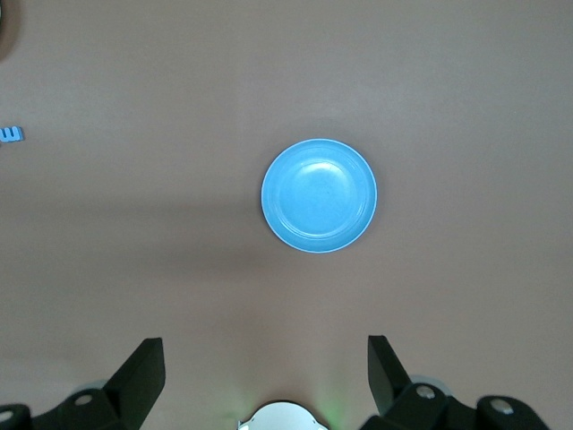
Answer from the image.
As for point (321,362) and point (348,34), the farther away is point (321,362).
As for point (553,18) and point (484,309), the farther away is point (484,309).
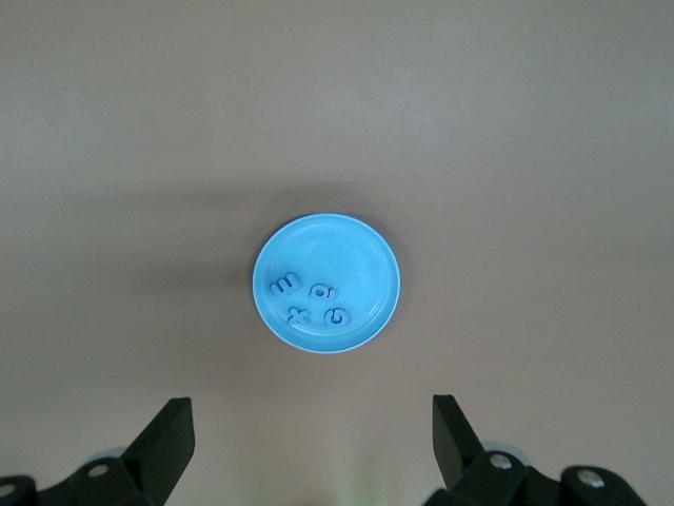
As for point (503,415) and point (599,146), the farther away is point (503,415).
As for point (354,111) and point (409,327), the farther away is point (409,327).
